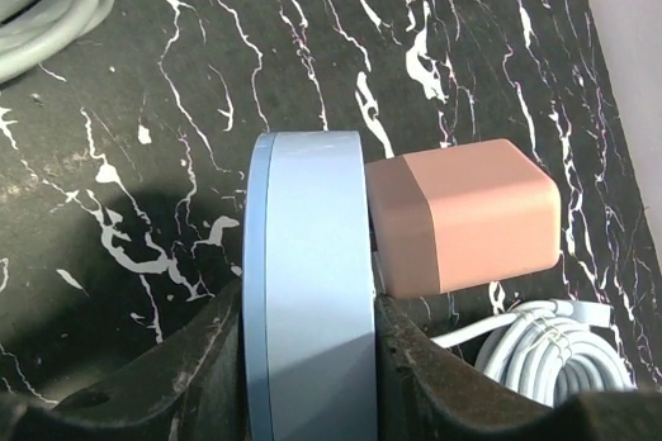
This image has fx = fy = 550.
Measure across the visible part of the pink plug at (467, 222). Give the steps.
True span: about 3.7 cm
Opposite edges: (455, 146), (478, 284)
Span in pixels = sqrt((478 - 455)^2 + (284 - 146)^2) = 140 px
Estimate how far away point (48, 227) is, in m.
0.18
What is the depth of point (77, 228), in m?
0.19
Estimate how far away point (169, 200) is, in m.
0.21
